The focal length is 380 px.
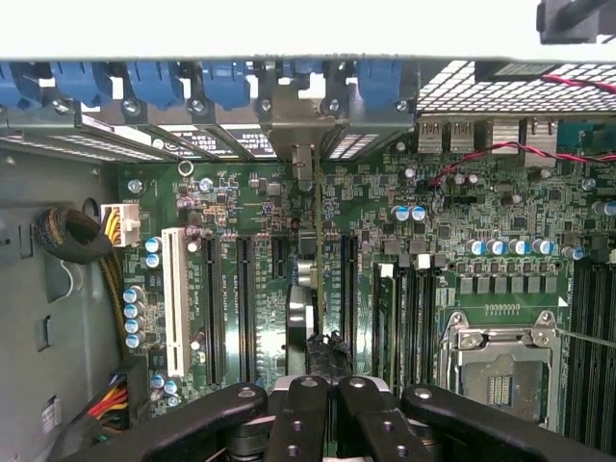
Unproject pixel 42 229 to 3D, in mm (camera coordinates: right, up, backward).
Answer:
(-113, 3, -160)

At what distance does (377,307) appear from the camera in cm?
23.0

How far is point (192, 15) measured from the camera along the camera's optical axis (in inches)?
2.79

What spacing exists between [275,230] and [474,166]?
123 mm

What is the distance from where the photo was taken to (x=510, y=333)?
22.7 centimetres

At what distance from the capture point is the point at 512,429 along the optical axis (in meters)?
0.083

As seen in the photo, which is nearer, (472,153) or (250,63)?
(250,63)

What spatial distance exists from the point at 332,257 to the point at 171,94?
0.472 feet

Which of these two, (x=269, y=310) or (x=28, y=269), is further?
(x=269, y=310)

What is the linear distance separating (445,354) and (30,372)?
0.216 meters

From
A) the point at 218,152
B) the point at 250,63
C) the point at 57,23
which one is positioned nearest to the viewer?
the point at 57,23

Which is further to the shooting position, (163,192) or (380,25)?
(163,192)

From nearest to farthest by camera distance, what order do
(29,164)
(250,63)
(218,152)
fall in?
(250,63)
(29,164)
(218,152)

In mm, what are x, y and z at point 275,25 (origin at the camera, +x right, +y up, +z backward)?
(-6, 40, -71)

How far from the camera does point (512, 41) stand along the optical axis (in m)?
0.073

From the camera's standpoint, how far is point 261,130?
0.131m

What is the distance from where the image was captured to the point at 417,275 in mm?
223

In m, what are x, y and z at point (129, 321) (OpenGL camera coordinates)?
(-0.104, -0.051, -0.220)

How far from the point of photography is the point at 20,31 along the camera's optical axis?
2.78 inches

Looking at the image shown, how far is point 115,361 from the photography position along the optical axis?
22.7 centimetres

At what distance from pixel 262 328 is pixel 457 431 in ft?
0.507

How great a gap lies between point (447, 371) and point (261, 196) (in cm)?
15.6

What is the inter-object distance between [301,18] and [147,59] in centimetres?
3.1
